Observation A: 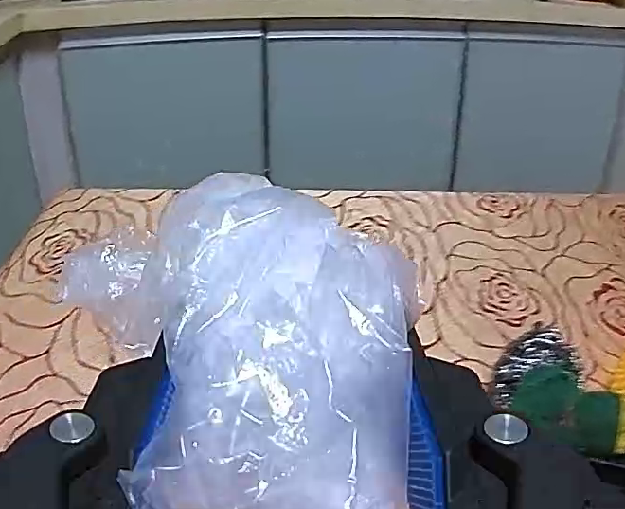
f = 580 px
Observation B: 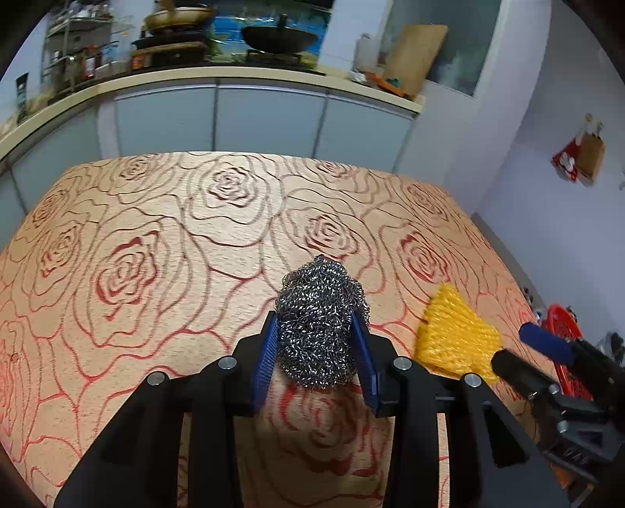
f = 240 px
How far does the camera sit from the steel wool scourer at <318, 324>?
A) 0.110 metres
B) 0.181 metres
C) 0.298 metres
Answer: A)
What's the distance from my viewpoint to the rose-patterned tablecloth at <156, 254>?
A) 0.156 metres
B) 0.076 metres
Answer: A)
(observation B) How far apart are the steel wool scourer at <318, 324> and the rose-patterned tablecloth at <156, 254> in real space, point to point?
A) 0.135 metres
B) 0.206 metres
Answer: A)
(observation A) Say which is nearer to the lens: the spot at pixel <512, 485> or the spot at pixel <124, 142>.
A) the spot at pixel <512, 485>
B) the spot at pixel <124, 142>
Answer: A)
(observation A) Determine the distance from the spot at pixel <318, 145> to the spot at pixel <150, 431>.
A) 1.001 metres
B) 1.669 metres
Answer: A)
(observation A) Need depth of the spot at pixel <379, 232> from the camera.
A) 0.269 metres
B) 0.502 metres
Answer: B)
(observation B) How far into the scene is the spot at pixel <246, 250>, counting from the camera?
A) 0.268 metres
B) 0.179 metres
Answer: B)
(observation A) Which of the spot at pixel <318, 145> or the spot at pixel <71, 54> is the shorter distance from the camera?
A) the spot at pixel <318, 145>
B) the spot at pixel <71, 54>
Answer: B)
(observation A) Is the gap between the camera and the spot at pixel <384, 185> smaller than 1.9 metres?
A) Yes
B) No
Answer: A)
